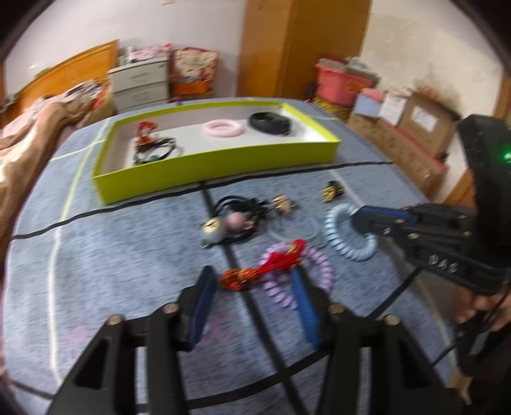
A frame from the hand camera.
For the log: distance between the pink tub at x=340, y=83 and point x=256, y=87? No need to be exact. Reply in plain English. Going straight from the pink tub at x=340, y=83 to point x=256, y=87 covers 24in.
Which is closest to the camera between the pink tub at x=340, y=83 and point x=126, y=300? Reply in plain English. Comparing the pink tub at x=340, y=83 with point x=126, y=300, the nearer to the camera is point x=126, y=300.
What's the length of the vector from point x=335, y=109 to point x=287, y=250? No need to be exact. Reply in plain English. Measured in 3D, the distance from point x=335, y=109 to point x=287, y=250 is 43in.
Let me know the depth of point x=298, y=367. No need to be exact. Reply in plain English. Point x=298, y=367 appears at a camera distance of 3in.
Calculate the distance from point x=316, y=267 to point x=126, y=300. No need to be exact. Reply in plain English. distance from point x=316, y=267 to point x=126, y=300 is roughly 5in
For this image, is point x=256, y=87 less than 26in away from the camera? no
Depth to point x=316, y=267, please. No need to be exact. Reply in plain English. Point x=316, y=267 sits 5in from the camera.
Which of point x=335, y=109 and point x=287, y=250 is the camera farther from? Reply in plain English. Between point x=335, y=109 and point x=287, y=250, the object deeper in the scene is point x=335, y=109.
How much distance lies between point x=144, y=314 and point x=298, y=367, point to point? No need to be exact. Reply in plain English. The 3D distance between point x=144, y=314 and point x=298, y=367 comes to 4in.
